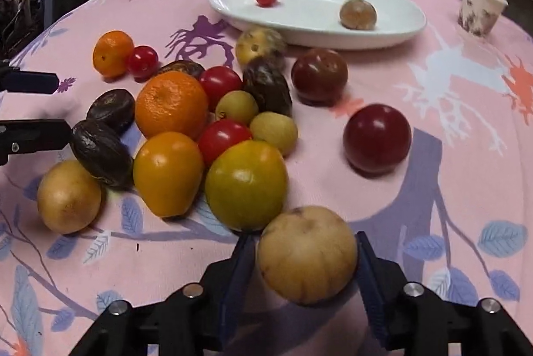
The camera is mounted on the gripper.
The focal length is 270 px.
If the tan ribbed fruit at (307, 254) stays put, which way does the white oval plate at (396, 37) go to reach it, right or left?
left
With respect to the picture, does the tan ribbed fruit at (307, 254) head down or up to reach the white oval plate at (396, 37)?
up
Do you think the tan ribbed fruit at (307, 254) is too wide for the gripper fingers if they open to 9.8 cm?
no
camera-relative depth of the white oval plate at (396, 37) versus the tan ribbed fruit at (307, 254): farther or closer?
farther
